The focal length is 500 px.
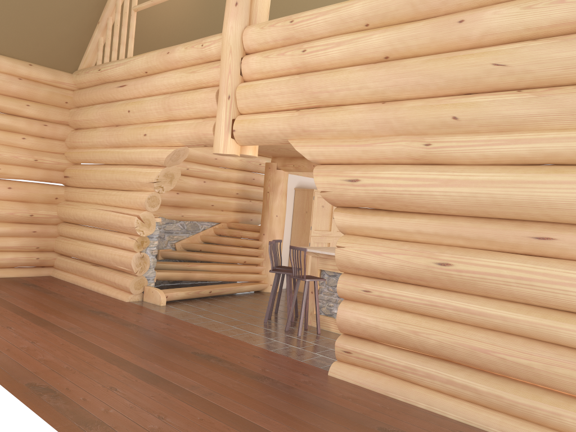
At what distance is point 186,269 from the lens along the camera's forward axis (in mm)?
10346

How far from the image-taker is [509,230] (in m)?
4.69

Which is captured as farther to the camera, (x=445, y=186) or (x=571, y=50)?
(x=445, y=186)

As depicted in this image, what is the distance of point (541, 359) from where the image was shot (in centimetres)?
435

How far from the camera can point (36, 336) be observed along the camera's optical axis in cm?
627

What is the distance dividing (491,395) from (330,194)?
2713 mm

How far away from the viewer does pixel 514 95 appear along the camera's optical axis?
468 centimetres

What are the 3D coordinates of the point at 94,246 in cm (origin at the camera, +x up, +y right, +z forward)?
(-59, -379, 978)

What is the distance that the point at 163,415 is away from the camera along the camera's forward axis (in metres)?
4.27

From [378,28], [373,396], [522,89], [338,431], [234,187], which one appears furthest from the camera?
[234,187]

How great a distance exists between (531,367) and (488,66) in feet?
9.23

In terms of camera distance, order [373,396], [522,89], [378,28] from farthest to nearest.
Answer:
[378,28] → [373,396] → [522,89]

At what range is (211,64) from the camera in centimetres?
778

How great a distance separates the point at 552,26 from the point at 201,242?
8577mm

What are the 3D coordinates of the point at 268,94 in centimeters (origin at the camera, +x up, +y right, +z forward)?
(165, -26, 679)

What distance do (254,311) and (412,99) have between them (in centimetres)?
495

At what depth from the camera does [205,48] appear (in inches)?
307

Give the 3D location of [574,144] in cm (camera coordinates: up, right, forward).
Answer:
(62, 247, 431)

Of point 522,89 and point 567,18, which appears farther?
point 522,89

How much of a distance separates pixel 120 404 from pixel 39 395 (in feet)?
2.46

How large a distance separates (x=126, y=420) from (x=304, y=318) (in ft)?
16.1

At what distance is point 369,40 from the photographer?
581 cm

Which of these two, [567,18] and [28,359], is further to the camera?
[28,359]
